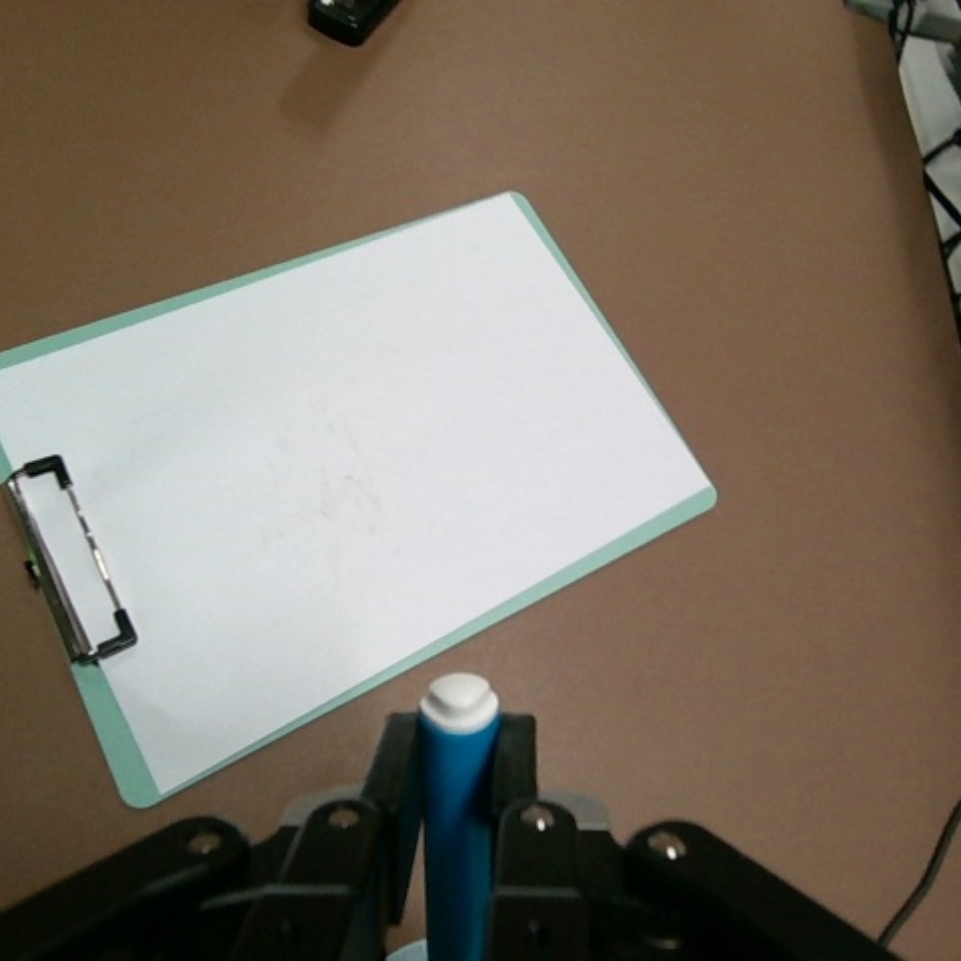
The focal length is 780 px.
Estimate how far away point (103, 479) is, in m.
0.349
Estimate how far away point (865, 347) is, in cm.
47.1
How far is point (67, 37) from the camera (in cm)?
44.2
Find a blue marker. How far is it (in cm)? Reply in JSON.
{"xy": [459, 725], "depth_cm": 14.0}
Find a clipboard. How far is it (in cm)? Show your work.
Pixel: (285, 479)
Edges: (46, 591), (600, 314)
Span in pixels = sqrt((600 - 46)^2 + (591 - 314)^2) = 619 px
Physical span ≈ 30.5 cm
Depth = focal length * physical span / span in pixels = 780 * 30.5 / 619 = 38.4 cm
